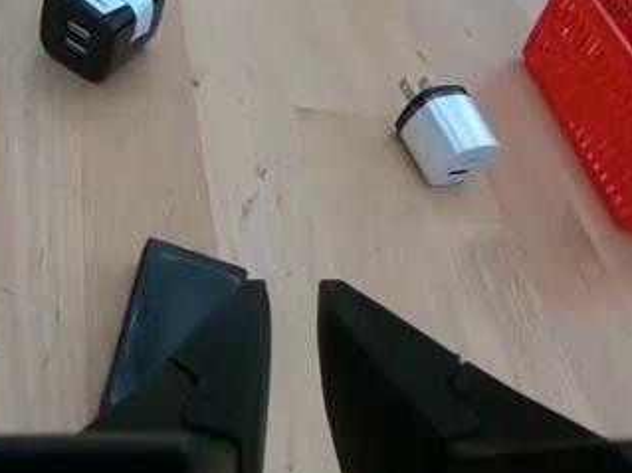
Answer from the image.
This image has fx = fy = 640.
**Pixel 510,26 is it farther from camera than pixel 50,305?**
Yep.

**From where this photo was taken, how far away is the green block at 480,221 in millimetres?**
This photo doesn't show any green block.

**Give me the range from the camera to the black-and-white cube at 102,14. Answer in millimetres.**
221 mm.

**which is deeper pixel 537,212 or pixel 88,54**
Pixel 537,212.

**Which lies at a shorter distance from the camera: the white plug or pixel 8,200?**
Pixel 8,200.

